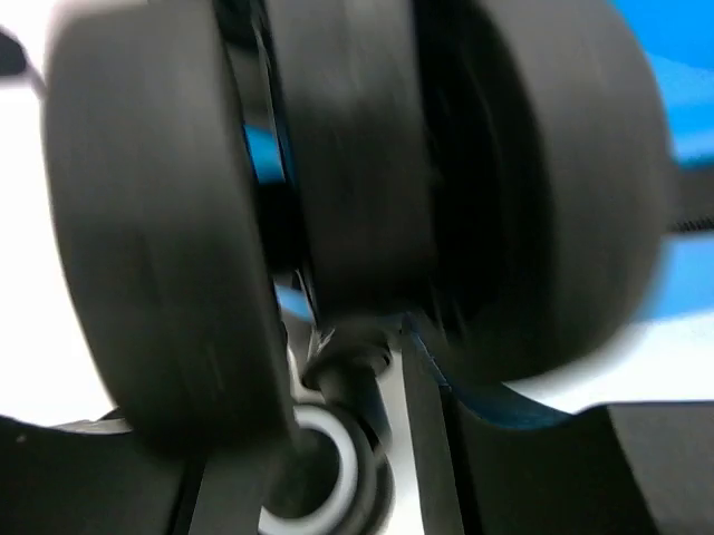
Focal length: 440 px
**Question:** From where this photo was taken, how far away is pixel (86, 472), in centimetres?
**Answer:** 4.8 cm

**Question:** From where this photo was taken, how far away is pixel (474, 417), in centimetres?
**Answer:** 6.8 cm

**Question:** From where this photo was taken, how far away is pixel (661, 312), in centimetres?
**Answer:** 23.9 cm

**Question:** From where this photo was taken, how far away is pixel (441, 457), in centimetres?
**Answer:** 8.4 cm

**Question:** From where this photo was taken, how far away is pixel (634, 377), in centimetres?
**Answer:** 22.1 cm

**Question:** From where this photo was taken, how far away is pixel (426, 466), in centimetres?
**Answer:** 10.2 cm

